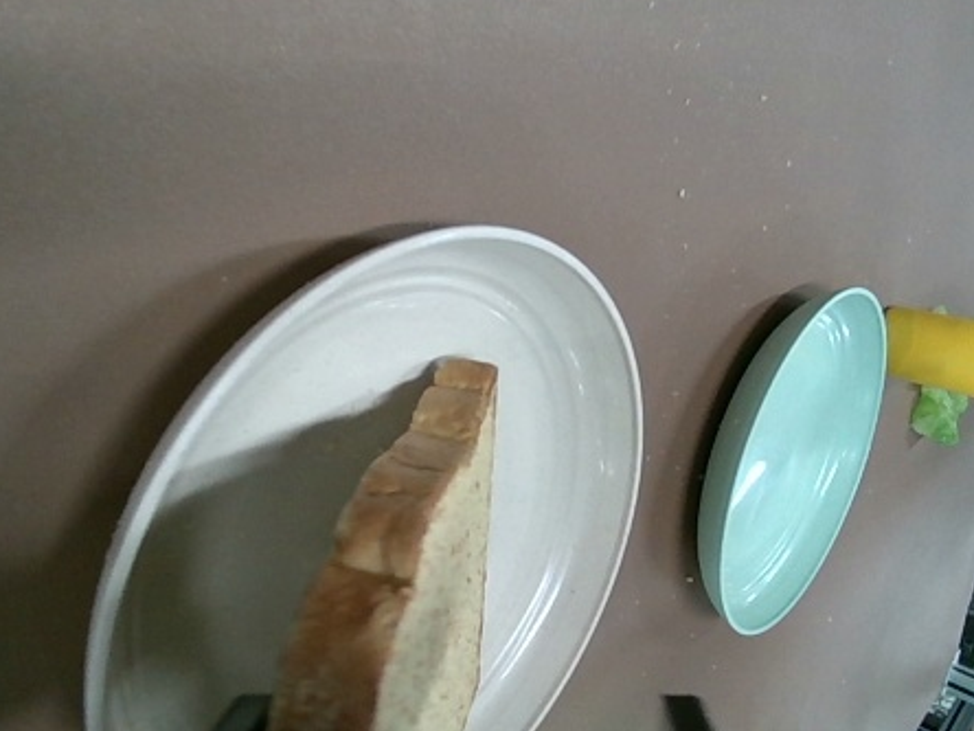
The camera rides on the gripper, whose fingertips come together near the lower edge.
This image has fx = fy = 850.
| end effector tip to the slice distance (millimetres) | 37 |
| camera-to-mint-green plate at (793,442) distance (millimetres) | 503 |
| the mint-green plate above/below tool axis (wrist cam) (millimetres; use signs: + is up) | +11 |
